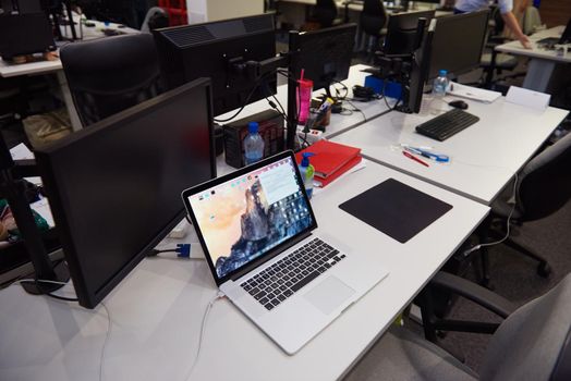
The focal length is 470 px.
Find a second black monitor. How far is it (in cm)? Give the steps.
Position in the image: (219, 58)
Edges: (158, 52), (275, 56)
Span in the image = sqrt((275 - 158)^2 + (56 - 52)^2) = 117 px
Physical span ≈ 39.3 cm
Distance = focal length * physical span / span in the image = 470 * 39.3 / 117 = 157.9 cm
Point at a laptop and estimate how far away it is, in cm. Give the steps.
Position in the image: (276, 252)
Edges: (215, 180), (332, 319)
Span in the image = sqrt((332 - 215)^2 + (319 - 180)^2) = 182 px
Physical span ≈ 45.8 cm
Distance = focal length * physical span / span in the image = 470 * 45.8 / 182 = 118.3 cm
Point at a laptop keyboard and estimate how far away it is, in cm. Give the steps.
Position in the image: (292, 272)
Edges: (252, 295), (333, 248)
Span in the image = sqrt((333 - 252)^2 + (295 - 248)^2) = 94 px
Physical span ≈ 23.9 cm
Distance = focal length * physical span / span in the image = 470 * 23.9 / 94 = 119.5 cm
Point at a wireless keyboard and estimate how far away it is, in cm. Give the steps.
Position in the image: (447, 124)
Edges: (417, 132), (478, 118)
Span in the image = sqrt((478 - 417)^2 + (132 - 118)^2) = 63 px
Physical span ≈ 27.4 cm
Distance = focal length * physical span / span in the image = 470 * 27.4 / 63 = 204.4 cm
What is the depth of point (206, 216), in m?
1.13
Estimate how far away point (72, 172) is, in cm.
87.1
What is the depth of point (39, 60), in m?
2.87
